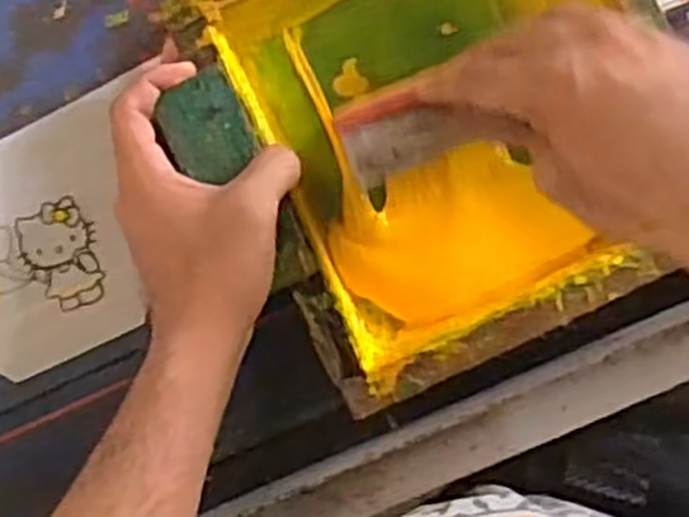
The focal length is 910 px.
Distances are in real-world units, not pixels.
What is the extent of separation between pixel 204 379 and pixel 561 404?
21.1 cm

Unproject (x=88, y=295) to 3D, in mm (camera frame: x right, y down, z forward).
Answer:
(-153, 22, 531)

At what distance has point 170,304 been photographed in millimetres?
441

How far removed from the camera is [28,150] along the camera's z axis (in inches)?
20.66

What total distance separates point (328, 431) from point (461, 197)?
0.527 ft

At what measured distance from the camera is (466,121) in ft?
1.363

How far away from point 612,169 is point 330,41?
0.713ft

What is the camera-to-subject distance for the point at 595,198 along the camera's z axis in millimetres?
379

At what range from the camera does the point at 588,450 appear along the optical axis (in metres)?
0.570

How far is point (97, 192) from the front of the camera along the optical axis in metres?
0.527

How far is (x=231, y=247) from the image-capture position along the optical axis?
0.430m

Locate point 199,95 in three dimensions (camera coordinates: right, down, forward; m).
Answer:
(-0.075, -0.084, 0.463)

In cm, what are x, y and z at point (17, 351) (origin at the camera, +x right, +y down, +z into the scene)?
(-19.6, 5.5, 53.1)

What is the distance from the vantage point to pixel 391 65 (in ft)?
1.738

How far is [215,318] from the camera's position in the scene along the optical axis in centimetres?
43.2

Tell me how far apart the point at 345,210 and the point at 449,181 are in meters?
0.060
